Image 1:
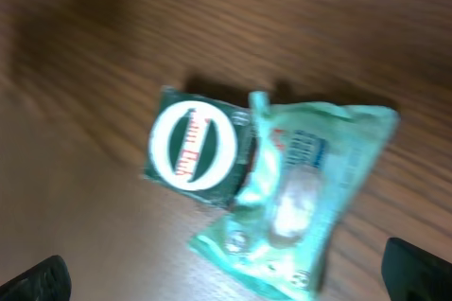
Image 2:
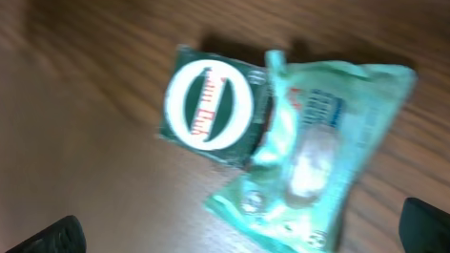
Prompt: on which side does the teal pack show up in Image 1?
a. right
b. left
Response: a. right

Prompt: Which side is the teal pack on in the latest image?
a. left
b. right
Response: b. right

